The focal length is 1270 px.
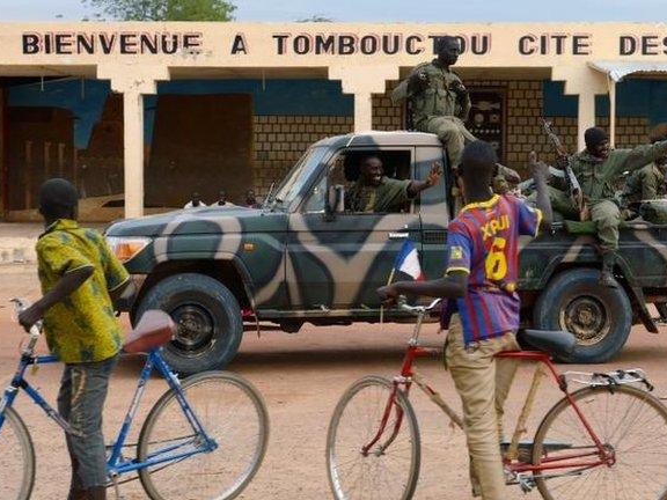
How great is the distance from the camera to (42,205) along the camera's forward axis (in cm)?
568

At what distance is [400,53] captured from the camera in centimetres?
2179

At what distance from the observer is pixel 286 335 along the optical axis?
1333 centimetres

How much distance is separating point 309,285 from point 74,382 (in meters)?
4.70

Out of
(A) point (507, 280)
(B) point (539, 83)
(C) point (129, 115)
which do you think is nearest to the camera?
(A) point (507, 280)

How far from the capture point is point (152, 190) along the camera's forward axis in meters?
26.1

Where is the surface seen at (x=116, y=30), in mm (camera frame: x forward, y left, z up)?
(21805, 3741, 3781)

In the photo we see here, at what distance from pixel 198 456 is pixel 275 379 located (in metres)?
4.17

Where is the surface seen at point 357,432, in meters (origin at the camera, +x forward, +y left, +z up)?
(5.89, -0.11, -0.85)

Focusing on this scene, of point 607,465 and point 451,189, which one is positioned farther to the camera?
point 451,189

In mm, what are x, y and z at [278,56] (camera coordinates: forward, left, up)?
(21947, 953, 3361)

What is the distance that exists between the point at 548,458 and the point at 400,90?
6084 millimetres

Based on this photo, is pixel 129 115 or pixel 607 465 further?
pixel 129 115

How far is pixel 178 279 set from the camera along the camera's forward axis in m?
10.2

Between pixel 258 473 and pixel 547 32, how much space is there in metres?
16.3

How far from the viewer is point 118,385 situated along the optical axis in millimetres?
9966

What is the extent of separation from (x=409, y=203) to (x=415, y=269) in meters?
4.63

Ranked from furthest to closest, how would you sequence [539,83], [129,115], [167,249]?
[539,83] > [129,115] > [167,249]

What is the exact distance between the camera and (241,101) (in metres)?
26.0

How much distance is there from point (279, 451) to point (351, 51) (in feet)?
49.3

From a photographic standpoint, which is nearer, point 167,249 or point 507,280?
point 507,280

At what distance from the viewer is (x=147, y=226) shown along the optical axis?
33.3 ft

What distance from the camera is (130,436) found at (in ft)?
21.2
